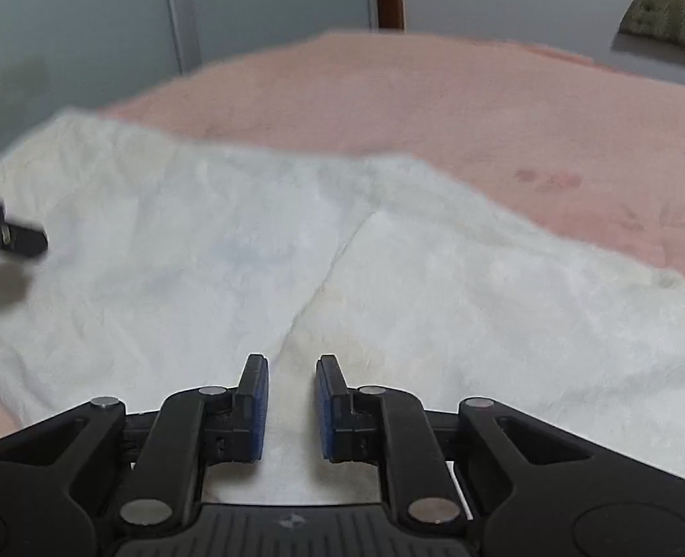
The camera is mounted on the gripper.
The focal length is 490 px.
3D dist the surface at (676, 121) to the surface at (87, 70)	37.8 inches
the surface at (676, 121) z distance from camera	18.3 inches
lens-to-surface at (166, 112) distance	19.0 inches
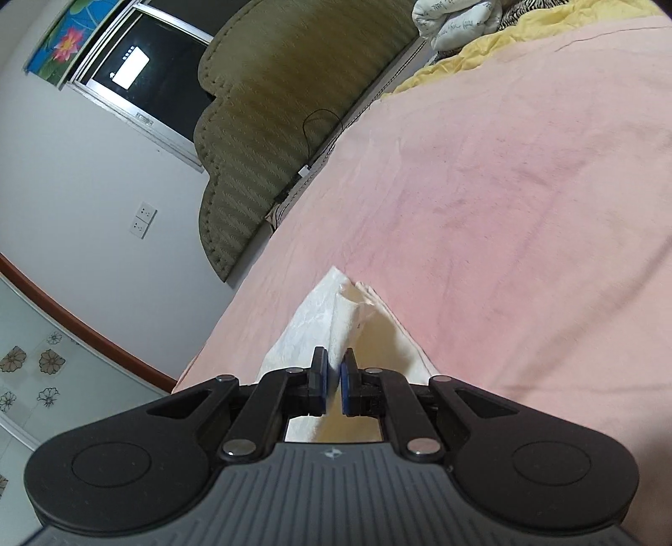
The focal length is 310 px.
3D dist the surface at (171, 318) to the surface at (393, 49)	75.4 inches
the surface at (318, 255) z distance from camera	20.5 inches
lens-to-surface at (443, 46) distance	23.9 inches
